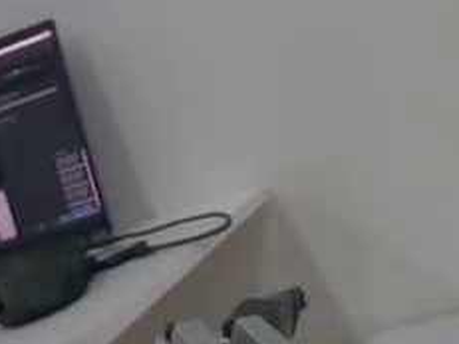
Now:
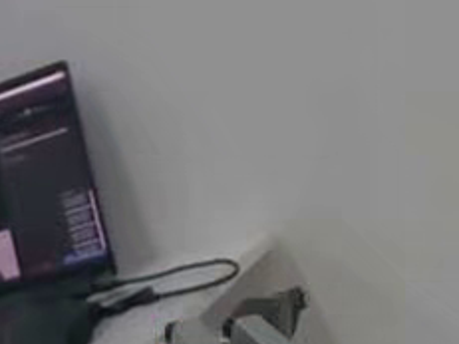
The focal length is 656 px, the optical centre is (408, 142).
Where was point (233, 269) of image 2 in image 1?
[226, 221]
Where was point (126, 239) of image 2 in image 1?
[119, 196]
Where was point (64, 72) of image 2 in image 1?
[51, 31]
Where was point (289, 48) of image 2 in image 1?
[277, 1]
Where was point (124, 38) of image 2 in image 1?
out of view
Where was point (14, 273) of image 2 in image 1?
[11, 233]
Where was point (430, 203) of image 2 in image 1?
[423, 154]
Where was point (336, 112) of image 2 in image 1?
[327, 64]
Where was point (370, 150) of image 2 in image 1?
[362, 102]
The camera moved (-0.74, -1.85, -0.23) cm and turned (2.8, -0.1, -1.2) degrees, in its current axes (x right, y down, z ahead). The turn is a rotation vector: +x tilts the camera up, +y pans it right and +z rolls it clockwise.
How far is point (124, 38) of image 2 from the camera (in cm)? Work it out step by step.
Match in image 1: out of view, so can't triangulate
Depth by eye ≈ 76.1 cm
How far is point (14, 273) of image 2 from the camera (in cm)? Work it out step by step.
Match in image 1: (11, 233)
Lens distortion: too large to triangulate
Depth by eye ≈ 76.3 cm
